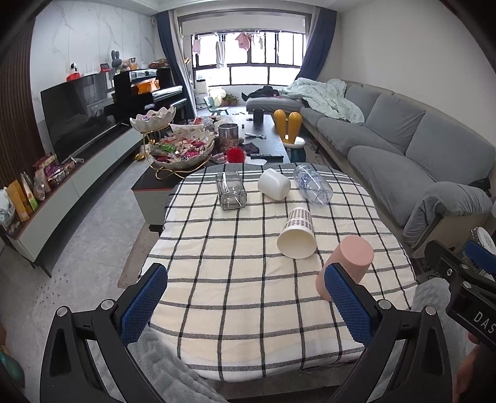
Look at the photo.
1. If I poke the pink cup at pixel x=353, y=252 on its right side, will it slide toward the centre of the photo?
yes
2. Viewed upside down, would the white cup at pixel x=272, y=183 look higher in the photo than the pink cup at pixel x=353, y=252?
no
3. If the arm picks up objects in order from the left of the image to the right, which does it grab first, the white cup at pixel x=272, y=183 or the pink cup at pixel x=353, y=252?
the white cup
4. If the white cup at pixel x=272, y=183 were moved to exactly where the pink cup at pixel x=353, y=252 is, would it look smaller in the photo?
no
